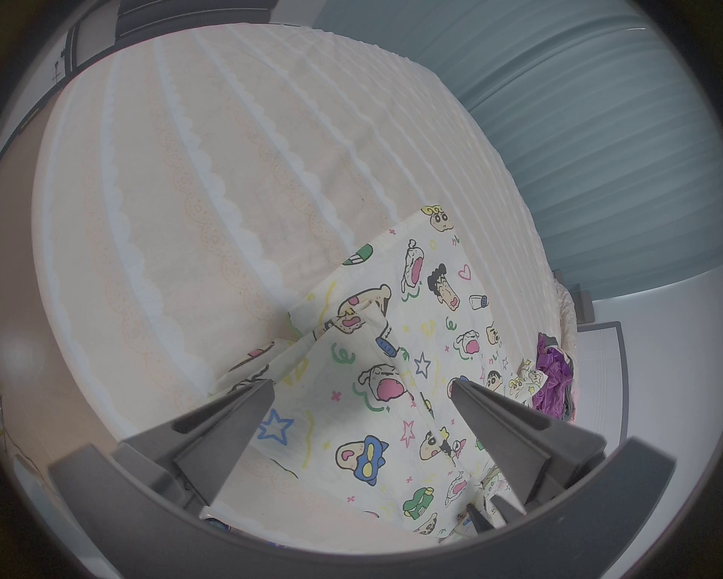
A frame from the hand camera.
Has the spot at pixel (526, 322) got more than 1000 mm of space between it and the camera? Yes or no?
no

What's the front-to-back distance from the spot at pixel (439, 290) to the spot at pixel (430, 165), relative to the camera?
about 65 mm

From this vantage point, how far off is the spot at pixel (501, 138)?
about 892 mm

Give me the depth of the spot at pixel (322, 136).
about 186 mm

